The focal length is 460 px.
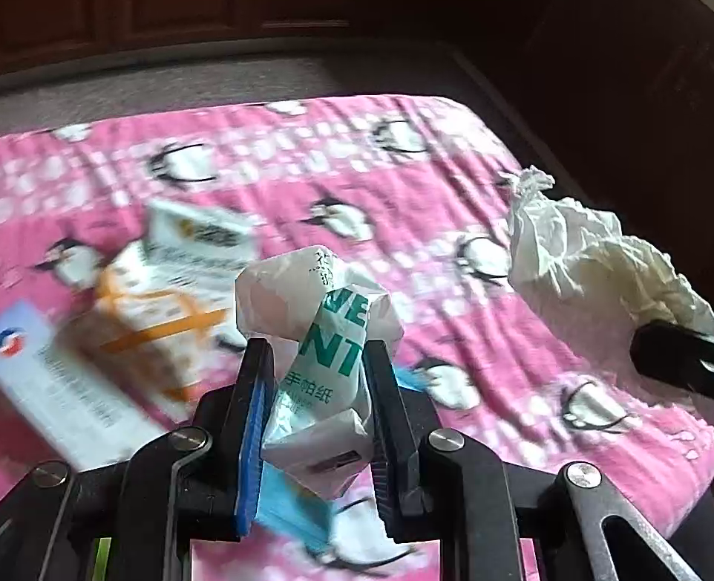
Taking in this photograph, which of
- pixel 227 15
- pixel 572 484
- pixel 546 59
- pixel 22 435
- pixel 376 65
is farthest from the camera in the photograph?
pixel 376 65

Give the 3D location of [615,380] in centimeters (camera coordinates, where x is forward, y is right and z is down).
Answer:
(13.6, 8.8, 3.2)

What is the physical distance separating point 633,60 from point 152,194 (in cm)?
121.7

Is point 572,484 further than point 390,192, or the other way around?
point 390,192

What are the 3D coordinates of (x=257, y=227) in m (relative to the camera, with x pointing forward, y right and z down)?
(0.307, -0.068, -0.043)

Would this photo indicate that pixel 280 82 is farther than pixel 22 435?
Yes

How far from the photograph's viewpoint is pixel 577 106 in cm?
115.9

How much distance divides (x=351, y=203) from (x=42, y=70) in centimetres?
113.9

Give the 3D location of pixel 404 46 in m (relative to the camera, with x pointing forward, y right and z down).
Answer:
(1.452, 0.183, -0.855)

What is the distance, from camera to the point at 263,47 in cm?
122.6

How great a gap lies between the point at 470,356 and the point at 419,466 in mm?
229

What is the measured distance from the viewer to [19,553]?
1.82 inches

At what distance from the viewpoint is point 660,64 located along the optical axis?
87.3cm

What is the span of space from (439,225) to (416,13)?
1.33m

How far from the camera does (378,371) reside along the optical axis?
10.6cm

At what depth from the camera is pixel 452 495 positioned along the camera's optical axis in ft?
0.24

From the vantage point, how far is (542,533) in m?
0.07

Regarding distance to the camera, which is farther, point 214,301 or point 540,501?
point 214,301

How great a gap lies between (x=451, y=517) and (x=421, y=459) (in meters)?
0.01

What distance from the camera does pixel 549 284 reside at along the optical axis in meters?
0.13

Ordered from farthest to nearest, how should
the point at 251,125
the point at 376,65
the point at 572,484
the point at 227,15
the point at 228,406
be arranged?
the point at 376,65
the point at 227,15
the point at 251,125
the point at 228,406
the point at 572,484

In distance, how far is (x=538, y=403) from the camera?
0.968 ft

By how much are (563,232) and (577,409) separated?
0.21 metres
